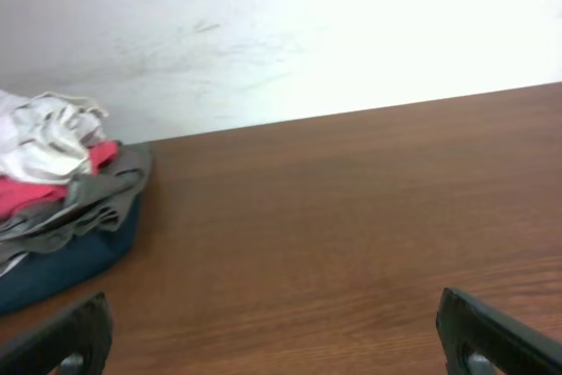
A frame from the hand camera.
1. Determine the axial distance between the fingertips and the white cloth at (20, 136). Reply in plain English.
25.3 centimeters along the approach axis.
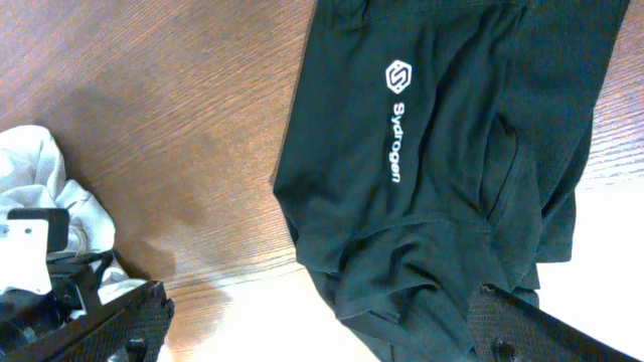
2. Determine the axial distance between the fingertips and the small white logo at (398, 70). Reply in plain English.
18.8 centimeters along the approach axis.
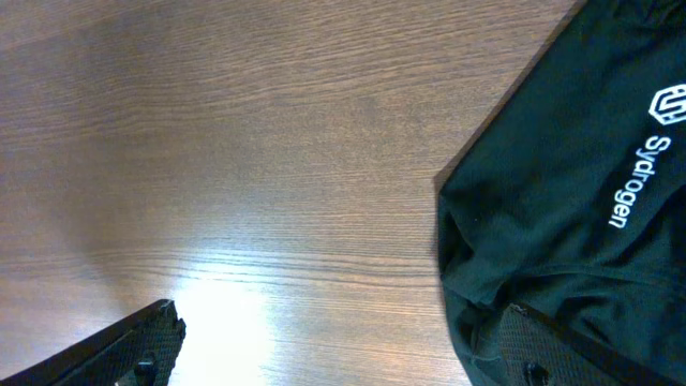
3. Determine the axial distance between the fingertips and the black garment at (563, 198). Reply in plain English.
15.0 centimeters along the approach axis.
